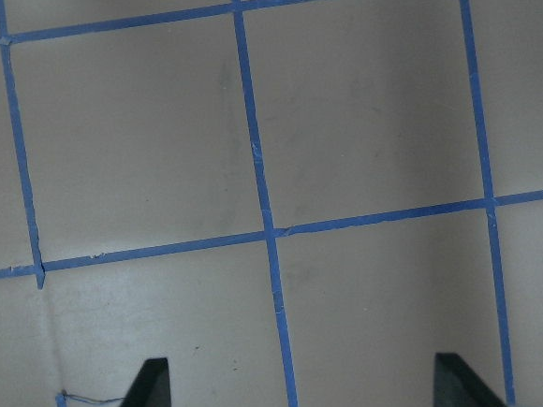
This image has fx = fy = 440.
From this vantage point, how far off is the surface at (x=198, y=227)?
0.460 m or so.
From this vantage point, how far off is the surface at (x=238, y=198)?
0.460 m or so.
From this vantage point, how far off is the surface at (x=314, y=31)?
0.455 m or so.
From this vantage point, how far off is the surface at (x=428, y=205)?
0.466 m or so.
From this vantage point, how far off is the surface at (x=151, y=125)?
0.454 m or so.
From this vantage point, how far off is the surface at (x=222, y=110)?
0.456 m or so.
